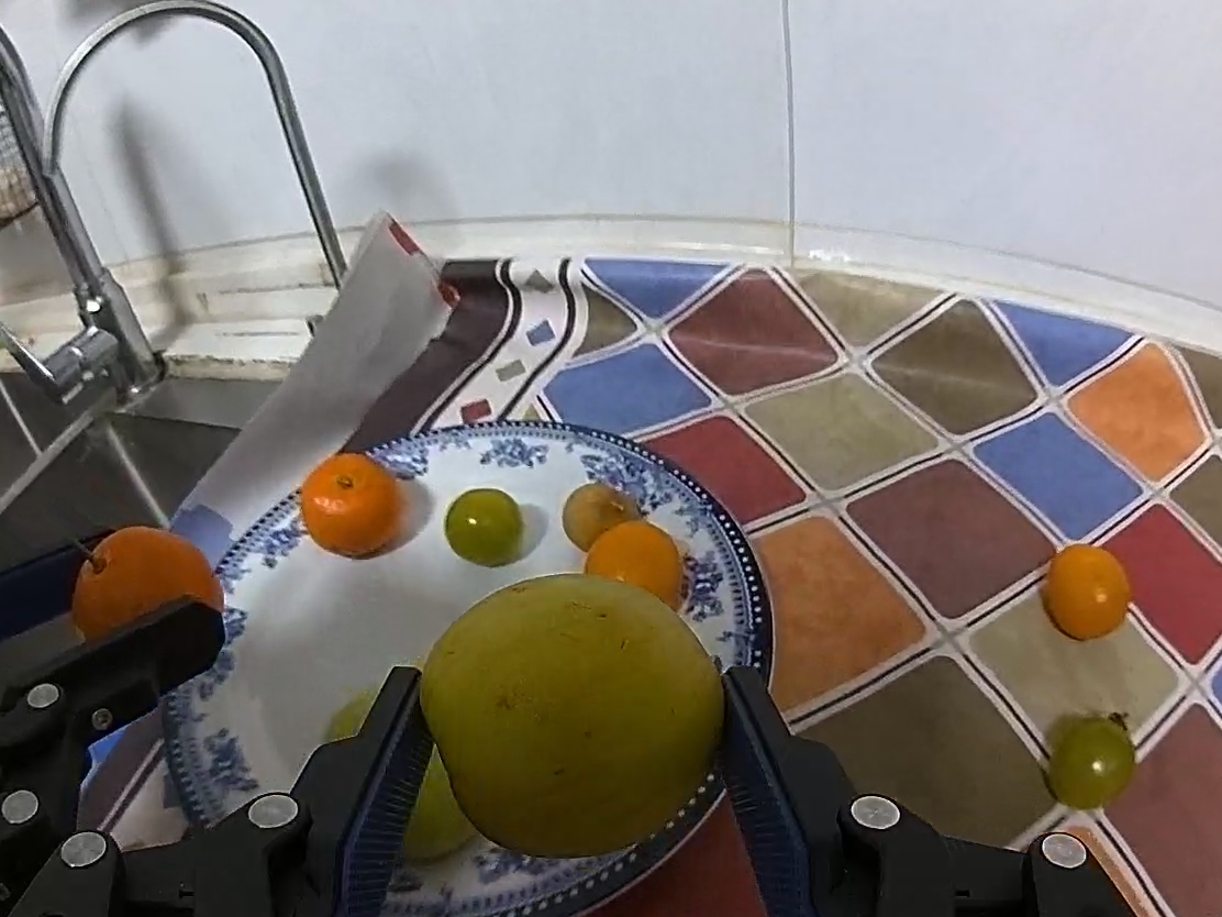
**If the picture were reflected across its vertical centre line, is the big yellow-green fruit at pixel x=571, y=702 then to the right or left of the small orange tangerine at pixel x=1085, y=593?**
right

**If a scanner read this picture from top to bottom, which of the big yellow-green fruit at pixel x=571, y=702 or the green fruit at pixel x=486, y=528 would get scanned first?**
the green fruit

**To slide the small orange tangerine at pixel x=1085, y=593 to the nearest side edge of the photo, which way should it move, right or left?**
right

**Assuming the big yellow-green fruit at pixel x=571, y=702 and the small orange tangerine at pixel x=1085, y=593 were identical in real size, which would cover more pixels, the big yellow-green fruit at pixel x=571, y=702 or the small orange tangerine at pixel x=1085, y=593?**
the big yellow-green fruit

**If the image centre were the origin and the x-axis pointed right, would the blue-patterned plate at pixel x=315, y=622's x value be positive or negative?**
negative

